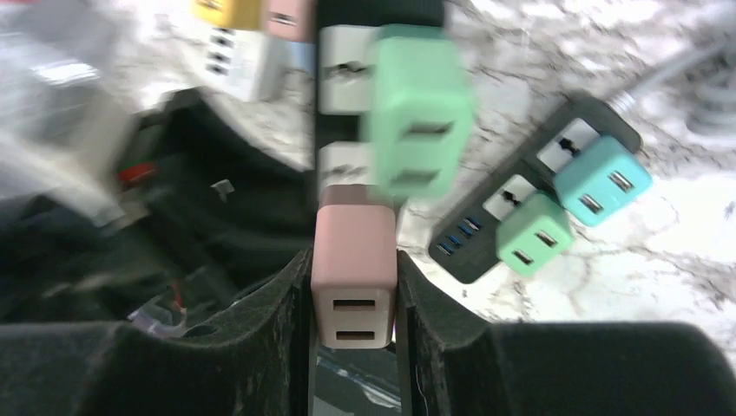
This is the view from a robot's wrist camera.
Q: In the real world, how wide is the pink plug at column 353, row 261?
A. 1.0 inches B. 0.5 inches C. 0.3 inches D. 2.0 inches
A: A. 1.0 inches
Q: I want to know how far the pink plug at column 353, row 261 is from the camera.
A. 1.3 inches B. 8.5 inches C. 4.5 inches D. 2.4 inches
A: C. 4.5 inches
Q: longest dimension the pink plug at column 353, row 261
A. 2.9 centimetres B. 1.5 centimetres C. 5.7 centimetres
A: C. 5.7 centimetres
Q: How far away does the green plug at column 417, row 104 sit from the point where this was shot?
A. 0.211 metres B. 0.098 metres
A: B. 0.098 metres
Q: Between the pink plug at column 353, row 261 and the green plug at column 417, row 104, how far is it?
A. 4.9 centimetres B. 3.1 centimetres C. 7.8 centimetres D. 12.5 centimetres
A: A. 4.9 centimetres
